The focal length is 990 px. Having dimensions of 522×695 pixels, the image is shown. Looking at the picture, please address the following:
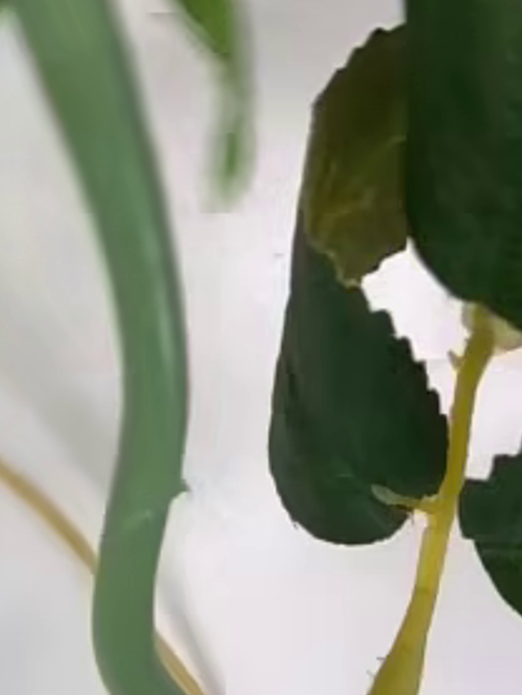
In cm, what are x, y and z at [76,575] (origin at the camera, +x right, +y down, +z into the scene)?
(-3.7, 4.6, 20.2)

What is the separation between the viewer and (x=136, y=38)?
15.6 cm

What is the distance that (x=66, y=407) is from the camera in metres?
0.18

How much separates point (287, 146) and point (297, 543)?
0.267ft

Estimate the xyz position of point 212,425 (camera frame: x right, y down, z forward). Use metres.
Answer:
(-0.009, 0.014, 0.187)

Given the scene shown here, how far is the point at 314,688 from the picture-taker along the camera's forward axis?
0.714 feet

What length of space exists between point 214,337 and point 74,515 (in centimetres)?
4.8

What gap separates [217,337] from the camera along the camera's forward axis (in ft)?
0.59

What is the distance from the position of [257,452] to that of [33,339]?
47 mm

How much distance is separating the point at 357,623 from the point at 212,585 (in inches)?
1.27

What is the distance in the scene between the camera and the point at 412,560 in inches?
7.99

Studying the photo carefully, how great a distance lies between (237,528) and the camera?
0.651ft

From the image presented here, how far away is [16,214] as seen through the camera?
16.8 centimetres

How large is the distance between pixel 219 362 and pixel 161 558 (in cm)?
4.5

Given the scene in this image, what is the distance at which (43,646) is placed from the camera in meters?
0.21

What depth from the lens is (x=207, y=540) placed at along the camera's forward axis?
199 mm

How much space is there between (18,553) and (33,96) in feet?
0.30

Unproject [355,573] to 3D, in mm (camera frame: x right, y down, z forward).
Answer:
(19, 46, 204)
